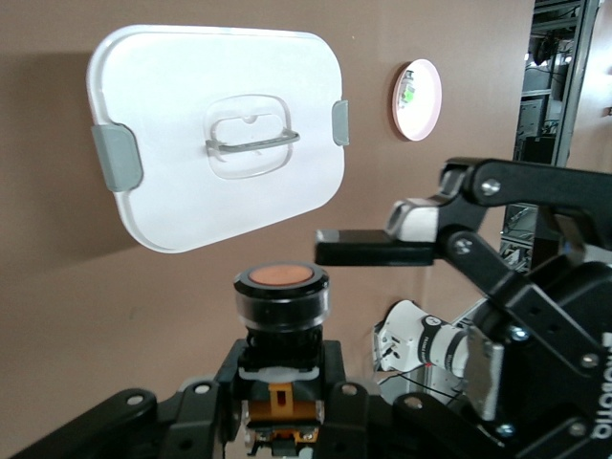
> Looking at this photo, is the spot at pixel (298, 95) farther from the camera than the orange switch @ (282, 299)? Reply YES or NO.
YES.
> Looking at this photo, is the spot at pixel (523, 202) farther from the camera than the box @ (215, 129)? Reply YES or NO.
NO.
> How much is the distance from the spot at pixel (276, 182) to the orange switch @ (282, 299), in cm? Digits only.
38.8
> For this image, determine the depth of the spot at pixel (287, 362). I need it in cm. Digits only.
12.4
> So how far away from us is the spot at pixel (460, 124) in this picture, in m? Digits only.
1.059
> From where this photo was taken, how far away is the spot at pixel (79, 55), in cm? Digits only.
44.7
